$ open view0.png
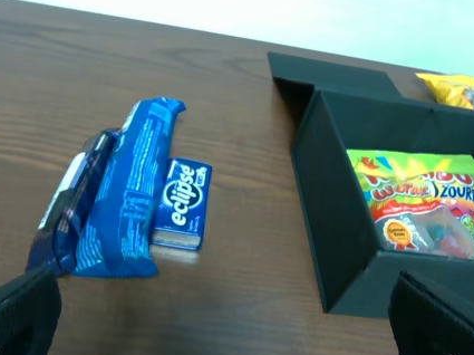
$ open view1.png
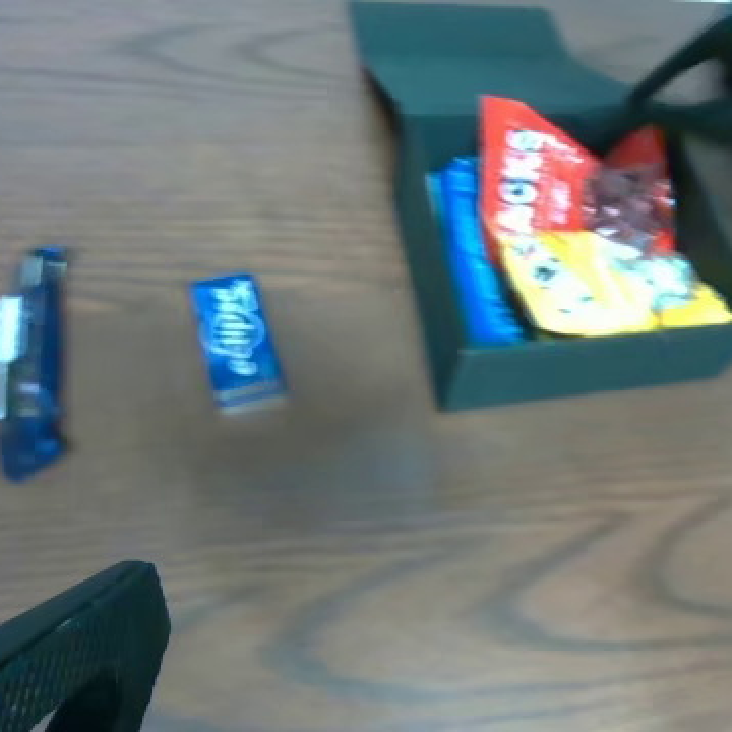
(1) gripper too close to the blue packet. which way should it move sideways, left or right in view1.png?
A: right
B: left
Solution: B
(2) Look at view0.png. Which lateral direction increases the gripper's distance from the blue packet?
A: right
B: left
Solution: A
